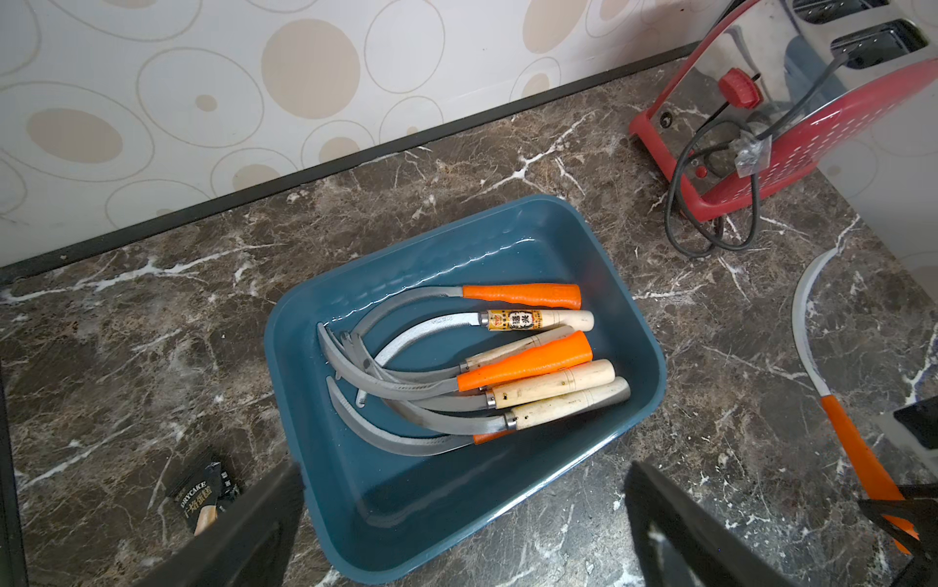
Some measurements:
How long is a straight line from the fingertips to the tray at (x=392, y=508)?
A) 21.8 inches
B) 10.9 inches
C) 5.4 inches
D) 2.7 inches
B
from the fingertips, is the small dark packet under 20 inches away
A) No
B) Yes
B
